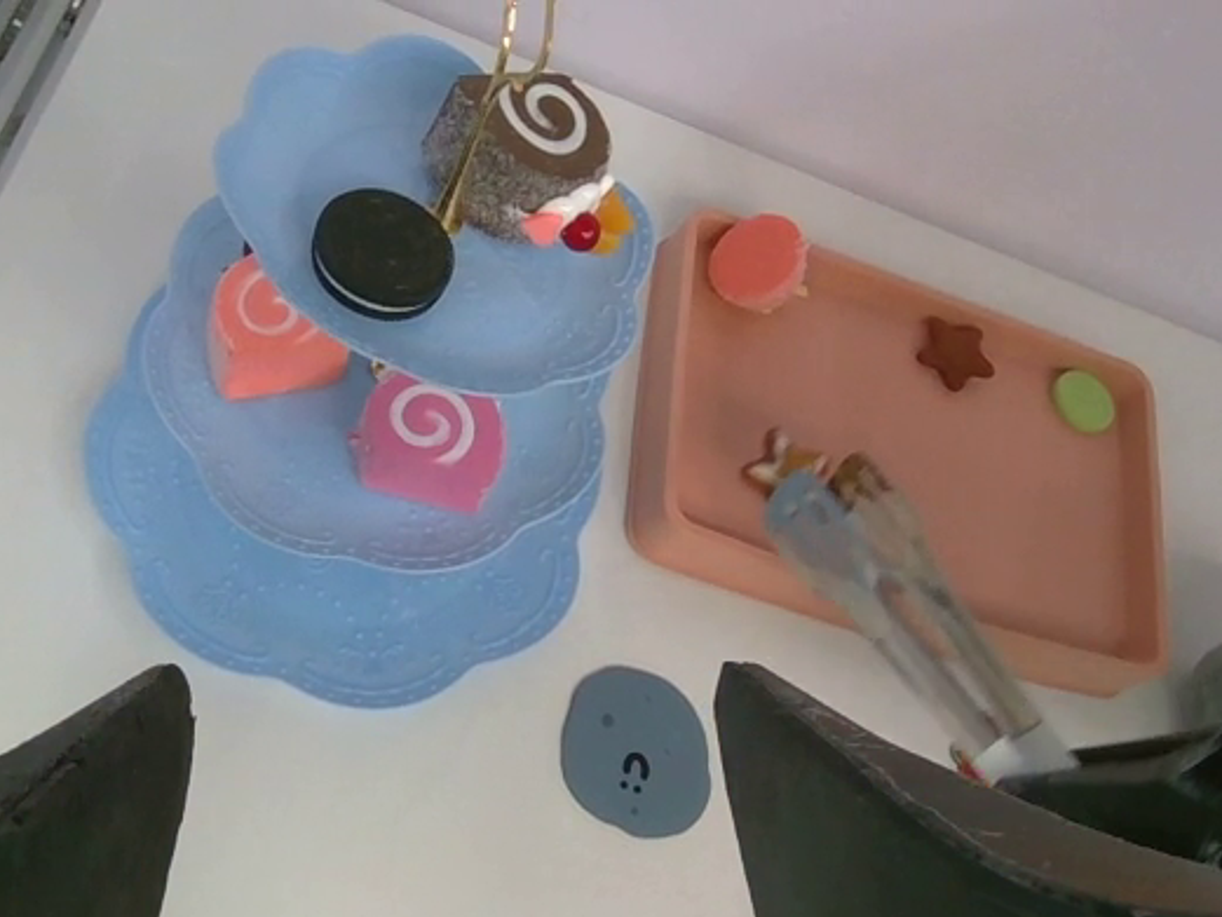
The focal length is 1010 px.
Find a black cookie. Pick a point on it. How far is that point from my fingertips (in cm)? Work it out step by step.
Where the fingertips would meet: at (454, 687), depth ≈ 14.9 cm
Black cookie: at (381, 235), depth ≈ 32.5 cm
Forward = object depth - fingertip depth = 32.5 - 14.9 = 17.6 cm
Right of the fingertips ≈ -2.5 cm
Down from the fingertips ≈ -12.5 cm
Distance = √(forward² + right² + down²) = √(17.6² + (-2.5)² + (-12.5)²) = 21.7 cm
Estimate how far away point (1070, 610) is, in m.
0.612
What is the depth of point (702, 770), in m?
0.530
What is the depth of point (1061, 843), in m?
0.083
